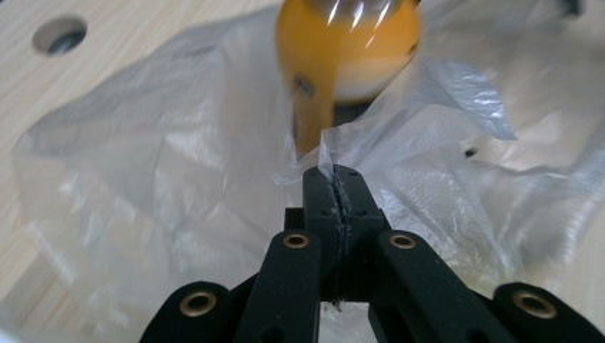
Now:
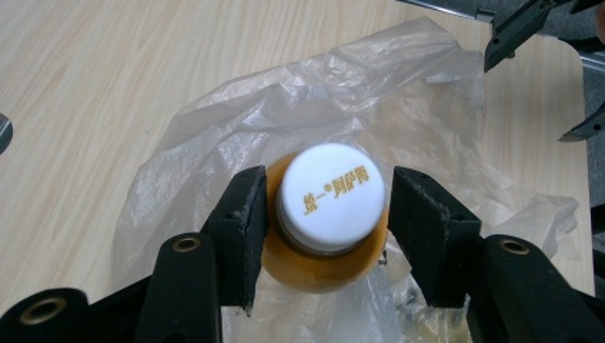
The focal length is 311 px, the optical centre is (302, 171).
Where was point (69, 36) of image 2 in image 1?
out of view
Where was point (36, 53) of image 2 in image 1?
out of view
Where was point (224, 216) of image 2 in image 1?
on the gripper
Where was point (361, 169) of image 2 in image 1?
moved
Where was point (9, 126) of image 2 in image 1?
[84, 28]
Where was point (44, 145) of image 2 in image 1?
[109, 45]
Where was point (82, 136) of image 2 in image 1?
[141, 41]
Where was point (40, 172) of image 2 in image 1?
[101, 65]
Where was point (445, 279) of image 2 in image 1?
on the gripper
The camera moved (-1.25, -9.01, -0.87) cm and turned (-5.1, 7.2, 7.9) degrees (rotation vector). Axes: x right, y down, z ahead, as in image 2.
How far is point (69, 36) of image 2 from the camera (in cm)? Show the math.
Same point in image 1: out of view, so can't triangulate
Depth ≈ 29.0 cm
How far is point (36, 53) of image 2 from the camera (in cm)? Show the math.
Same point in image 1: out of view, so can't triangulate
Depth ≈ 28.3 cm
